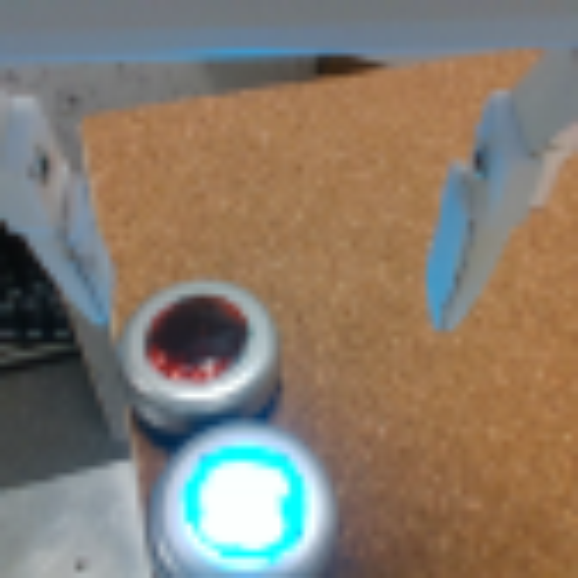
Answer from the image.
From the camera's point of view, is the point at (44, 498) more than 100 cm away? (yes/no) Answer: No
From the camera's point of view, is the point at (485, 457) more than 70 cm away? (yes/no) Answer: No
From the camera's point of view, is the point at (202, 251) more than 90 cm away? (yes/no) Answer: No
